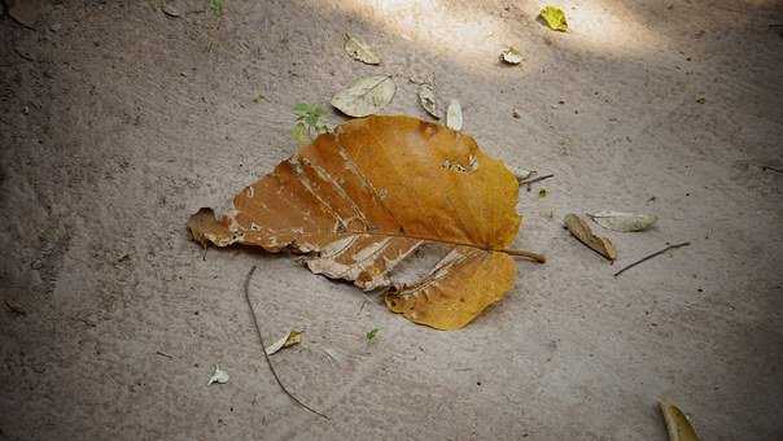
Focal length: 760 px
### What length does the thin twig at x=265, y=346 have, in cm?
It comes to about 9.7 cm.

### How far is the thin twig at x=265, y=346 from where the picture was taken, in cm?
About 47.0 cm from the camera.

